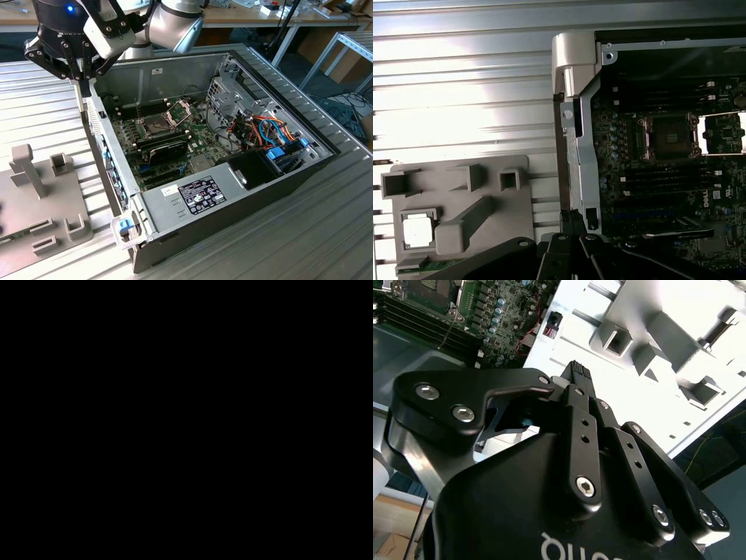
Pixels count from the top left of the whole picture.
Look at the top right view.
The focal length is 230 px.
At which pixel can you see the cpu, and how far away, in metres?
(419, 230), 0.347 metres

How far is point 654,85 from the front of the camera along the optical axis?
14.15 inches

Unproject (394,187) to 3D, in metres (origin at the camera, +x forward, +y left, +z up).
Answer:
(0.339, 0.244, -0.064)

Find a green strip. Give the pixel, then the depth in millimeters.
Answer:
[432, 265], 348 millimeters

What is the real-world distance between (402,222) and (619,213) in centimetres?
33.4

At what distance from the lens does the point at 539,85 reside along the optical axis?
0.37 meters

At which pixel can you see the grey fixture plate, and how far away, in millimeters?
[461, 193], 364 millimeters

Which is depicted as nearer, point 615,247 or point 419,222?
point 615,247

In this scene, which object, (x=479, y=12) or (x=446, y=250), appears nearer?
(x=446, y=250)

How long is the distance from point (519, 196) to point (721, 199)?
0.32 m

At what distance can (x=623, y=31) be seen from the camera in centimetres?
20.7

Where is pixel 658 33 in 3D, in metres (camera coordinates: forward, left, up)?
(0.209, -0.092, 0.102)

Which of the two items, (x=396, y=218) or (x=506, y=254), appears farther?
(x=396, y=218)

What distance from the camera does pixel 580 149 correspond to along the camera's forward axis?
0.714 ft

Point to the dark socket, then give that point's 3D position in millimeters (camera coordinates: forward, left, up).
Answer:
(669, 137), at (359, -174, 11)

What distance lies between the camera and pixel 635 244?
0.350 ft

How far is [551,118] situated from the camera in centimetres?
37.4

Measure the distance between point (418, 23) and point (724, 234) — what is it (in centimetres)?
59.4

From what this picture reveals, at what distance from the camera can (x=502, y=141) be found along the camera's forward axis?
37.3cm

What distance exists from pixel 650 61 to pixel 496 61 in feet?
0.77

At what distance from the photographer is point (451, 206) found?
0.36 meters
